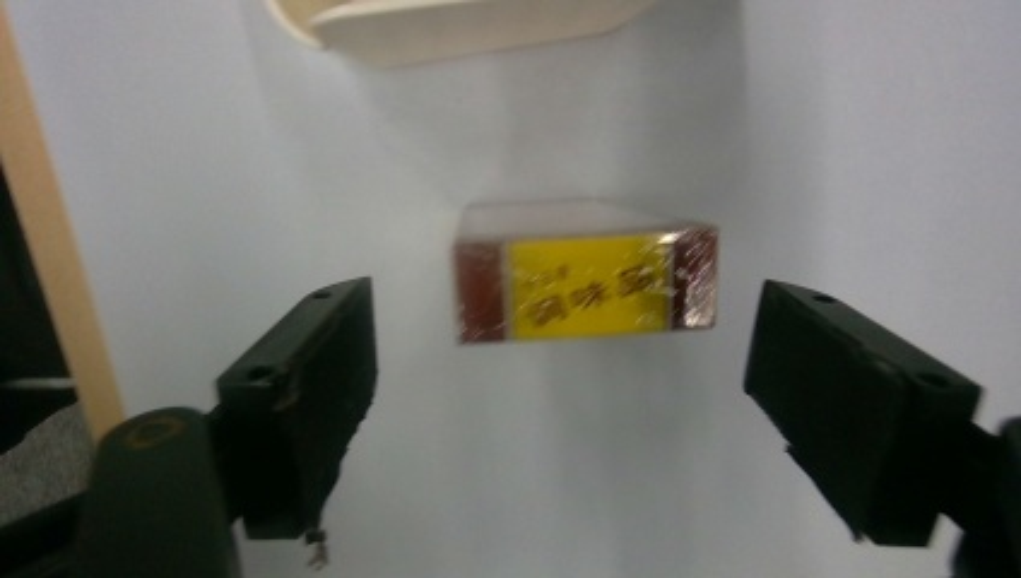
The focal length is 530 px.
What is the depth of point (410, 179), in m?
0.228
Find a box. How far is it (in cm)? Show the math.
Location: (583, 268)
Edges: (456, 273), (716, 264)
Apparent size = sqrt((716 - 456)**2 + (273 - 264)**2) = 260 px
Physical size ~ 5.7 cm
Depth = focal length * physical size / apparent size = 530 * 5.7 / 260 = 11.6 cm
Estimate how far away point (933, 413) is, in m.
0.065
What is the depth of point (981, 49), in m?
0.233
